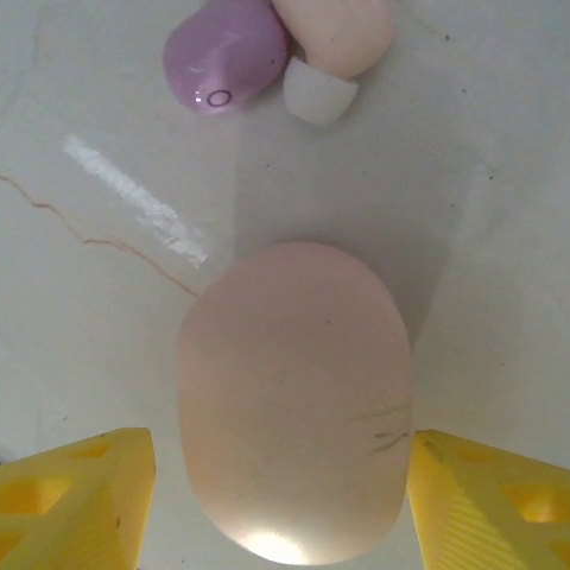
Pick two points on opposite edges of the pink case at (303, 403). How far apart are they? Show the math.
Real size ≈ 4.0 cm
Edge pixels: (178, 403), (412, 403)
Apparent size = 412 - 178 = 234 px
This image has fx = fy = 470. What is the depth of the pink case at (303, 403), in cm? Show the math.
Depth = focal length × real size / apparent size = 470 × 4.0 / 234 = 8.0 cm
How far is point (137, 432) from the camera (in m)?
0.086
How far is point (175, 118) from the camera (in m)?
0.091
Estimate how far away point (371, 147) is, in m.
0.085
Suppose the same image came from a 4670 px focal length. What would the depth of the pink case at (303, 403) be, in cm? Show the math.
Depth = focal length × real size / apparent size = 4670 × 4.0 / 234 = 79.8 cm
